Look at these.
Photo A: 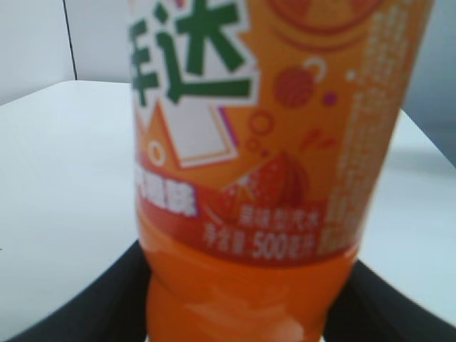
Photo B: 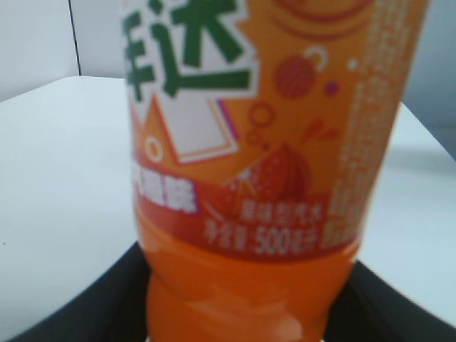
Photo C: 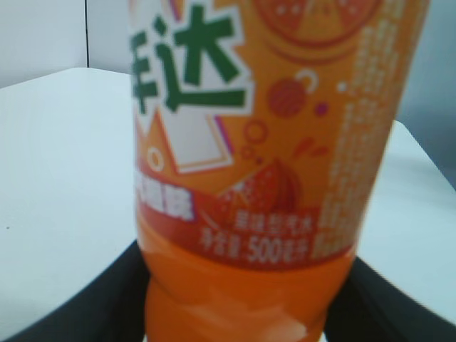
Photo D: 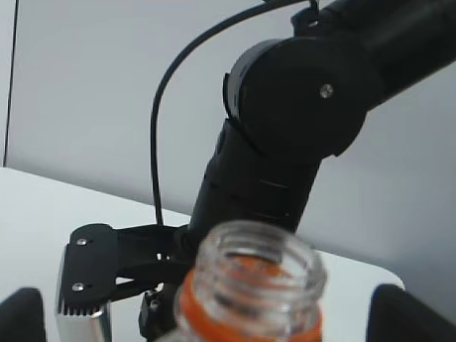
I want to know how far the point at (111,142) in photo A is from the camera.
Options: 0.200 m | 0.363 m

0.363 m

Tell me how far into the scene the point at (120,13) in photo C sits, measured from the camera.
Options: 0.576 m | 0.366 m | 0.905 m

0.576 m

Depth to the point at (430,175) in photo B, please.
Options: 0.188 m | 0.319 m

0.319 m

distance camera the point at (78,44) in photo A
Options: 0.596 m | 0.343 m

0.596 m

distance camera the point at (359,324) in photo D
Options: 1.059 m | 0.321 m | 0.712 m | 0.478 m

0.478 m

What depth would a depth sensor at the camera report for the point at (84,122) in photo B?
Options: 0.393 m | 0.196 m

0.393 m

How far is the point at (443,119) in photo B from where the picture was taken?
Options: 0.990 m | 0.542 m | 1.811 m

0.542 m

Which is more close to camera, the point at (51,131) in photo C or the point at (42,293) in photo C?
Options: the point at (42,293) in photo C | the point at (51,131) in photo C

the point at (42,293) in photo C

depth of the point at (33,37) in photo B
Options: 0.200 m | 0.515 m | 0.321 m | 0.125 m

0.515 m

